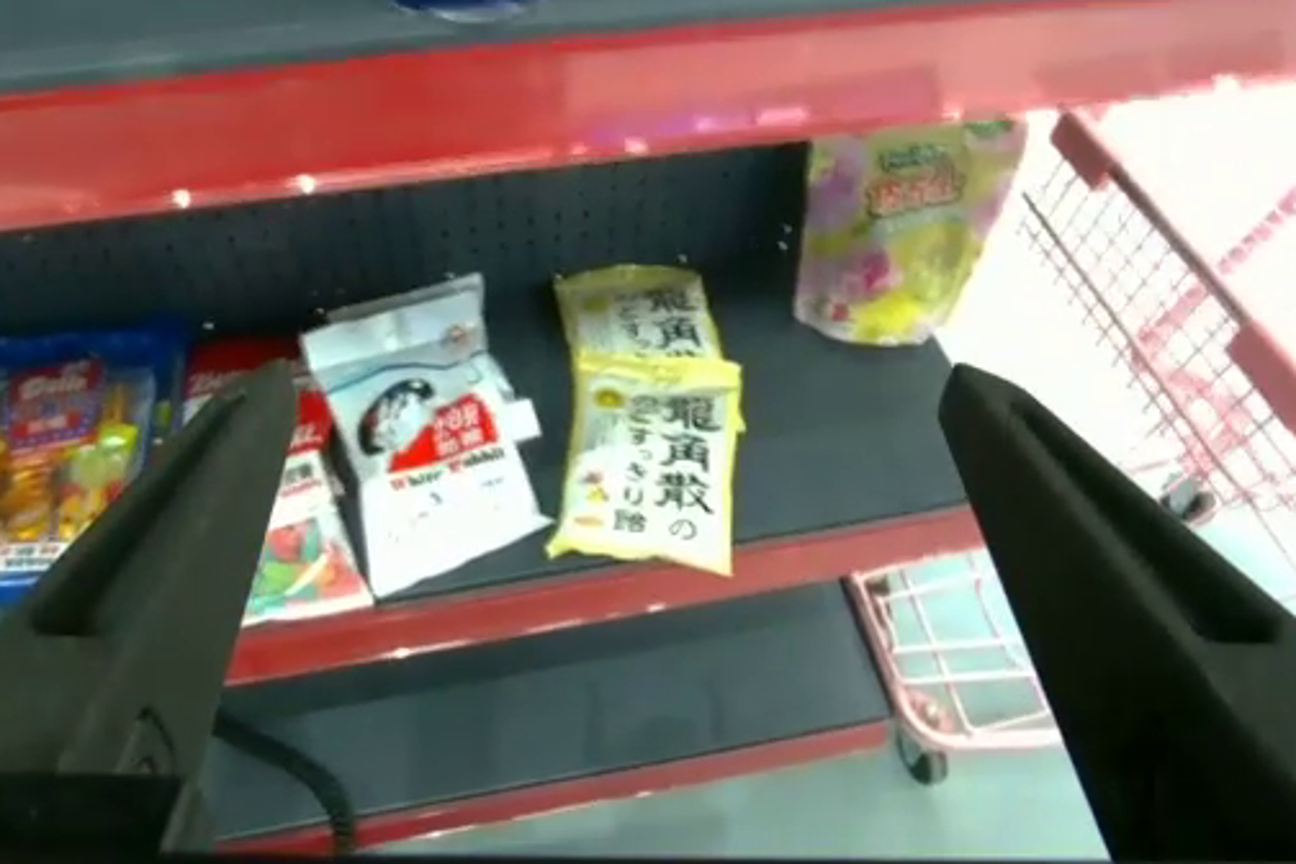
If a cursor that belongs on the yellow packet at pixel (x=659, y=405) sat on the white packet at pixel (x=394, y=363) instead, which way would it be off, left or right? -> left
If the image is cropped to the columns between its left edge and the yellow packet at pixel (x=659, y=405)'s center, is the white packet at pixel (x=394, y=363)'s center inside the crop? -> yes
